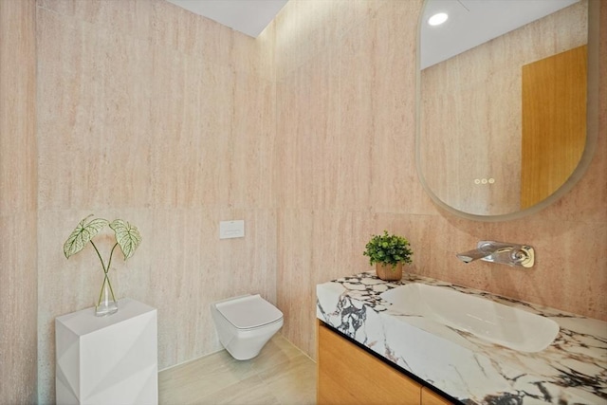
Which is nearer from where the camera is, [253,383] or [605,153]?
[605,153]

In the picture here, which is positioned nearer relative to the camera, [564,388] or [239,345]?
[564,388]

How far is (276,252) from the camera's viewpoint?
2.38 metres

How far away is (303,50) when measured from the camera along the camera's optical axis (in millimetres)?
2008

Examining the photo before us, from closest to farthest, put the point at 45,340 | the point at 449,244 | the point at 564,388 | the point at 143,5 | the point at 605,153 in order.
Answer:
1. the point at 564,388
2. the point at 605,153
3. the point at 449,244
4. the point at 45,340
5. the point at 143,5

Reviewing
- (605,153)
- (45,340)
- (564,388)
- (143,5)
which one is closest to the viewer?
(564,388)

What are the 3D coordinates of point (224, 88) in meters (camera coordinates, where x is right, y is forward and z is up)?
(-0.62, 2.10, 0.89)

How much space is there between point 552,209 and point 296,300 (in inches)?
66.7

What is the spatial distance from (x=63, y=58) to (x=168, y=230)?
1.16 meters

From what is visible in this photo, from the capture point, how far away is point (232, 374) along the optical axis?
1.82 metres

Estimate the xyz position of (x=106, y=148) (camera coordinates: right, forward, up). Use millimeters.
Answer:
(-1222, 1661, 336)

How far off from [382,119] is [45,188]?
1894 millimetres

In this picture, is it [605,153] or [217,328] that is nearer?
[605,153]

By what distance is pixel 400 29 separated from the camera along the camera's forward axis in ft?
4.42

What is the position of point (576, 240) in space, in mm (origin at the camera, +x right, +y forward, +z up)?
(858, 841, -119)

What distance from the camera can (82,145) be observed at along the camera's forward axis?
1589 mm

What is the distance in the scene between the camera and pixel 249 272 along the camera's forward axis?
2.26 metres

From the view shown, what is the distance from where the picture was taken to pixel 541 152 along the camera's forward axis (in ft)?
2.94

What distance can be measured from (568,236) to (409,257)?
547mm

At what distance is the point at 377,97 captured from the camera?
147 centimetres

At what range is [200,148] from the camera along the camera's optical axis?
200 centimetres

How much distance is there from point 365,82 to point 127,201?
1.65 metres

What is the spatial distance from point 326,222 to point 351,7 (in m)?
1.34
